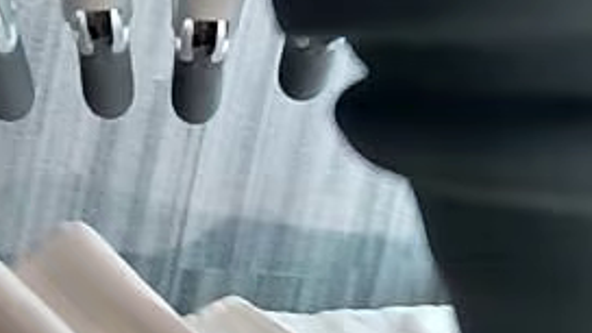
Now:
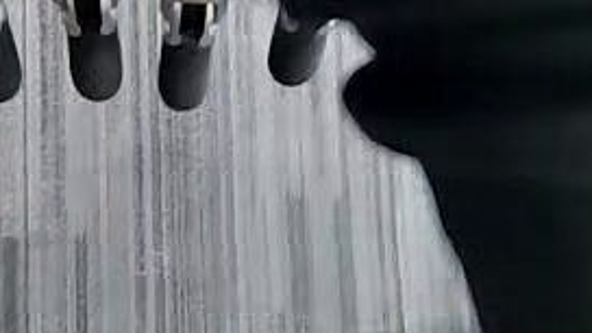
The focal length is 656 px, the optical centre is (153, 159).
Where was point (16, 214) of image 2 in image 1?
out of view
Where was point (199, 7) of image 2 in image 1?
on the gripper
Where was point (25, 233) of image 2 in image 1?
out of view
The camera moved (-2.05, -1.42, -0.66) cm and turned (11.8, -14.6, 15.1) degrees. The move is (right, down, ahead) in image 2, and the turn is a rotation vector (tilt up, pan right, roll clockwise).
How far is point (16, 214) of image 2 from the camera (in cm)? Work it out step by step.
Same point in image 1: out of view, so can't triangulate
Depth ≈ 63.7 cm
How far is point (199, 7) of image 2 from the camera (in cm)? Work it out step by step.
Same point in image 1: it moves with the camera, so can't triangulate
Depth ≈ 15.5 cm
